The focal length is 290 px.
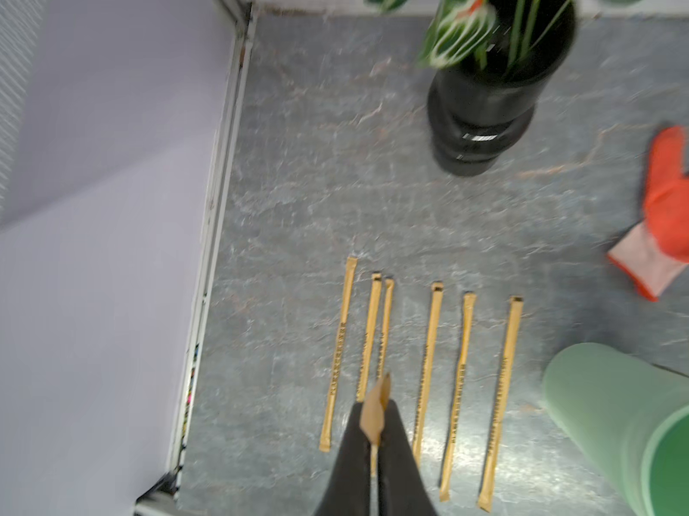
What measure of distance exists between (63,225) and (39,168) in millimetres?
54

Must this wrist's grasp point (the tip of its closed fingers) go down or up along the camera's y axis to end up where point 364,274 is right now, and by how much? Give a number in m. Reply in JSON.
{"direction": "up", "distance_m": 0.029}

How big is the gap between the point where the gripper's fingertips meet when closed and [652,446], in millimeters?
223

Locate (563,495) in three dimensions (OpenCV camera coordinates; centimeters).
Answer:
(25.4, 25.8, 31.8)

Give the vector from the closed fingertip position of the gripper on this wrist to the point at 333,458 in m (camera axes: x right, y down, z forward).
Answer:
(-0.020, 0.199, 0.293)

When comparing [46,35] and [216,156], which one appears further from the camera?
[216,156]

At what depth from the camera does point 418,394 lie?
36.5 centimetres

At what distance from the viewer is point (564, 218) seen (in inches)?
12.99

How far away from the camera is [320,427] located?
0.396 metres

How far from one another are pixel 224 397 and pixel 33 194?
0.995 ft

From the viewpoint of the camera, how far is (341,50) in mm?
414

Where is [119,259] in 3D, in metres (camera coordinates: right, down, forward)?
(-0.273, 0.002, 0.379)

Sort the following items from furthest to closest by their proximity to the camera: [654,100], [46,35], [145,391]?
[145,391], [654,100], [46,35]

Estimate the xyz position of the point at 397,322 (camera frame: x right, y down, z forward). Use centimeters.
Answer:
(7.1, 7.9, 37.5)

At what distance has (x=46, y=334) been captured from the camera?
327 millimetres

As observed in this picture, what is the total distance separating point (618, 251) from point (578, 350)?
4.53 inches

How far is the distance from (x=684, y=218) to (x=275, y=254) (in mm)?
492

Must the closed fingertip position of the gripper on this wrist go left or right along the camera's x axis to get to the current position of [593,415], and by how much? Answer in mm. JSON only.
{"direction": "right", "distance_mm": 207}

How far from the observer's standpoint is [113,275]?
37.6 centimetres

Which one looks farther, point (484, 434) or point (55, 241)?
point (484, 434)

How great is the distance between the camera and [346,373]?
0.390 m

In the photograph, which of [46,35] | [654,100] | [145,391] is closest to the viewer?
[46,35]

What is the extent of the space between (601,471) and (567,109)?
1.181ft

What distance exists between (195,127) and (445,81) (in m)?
0.374

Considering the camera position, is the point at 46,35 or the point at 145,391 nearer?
the point at 46,35

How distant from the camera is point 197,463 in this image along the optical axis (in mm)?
438

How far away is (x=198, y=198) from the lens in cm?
46.9
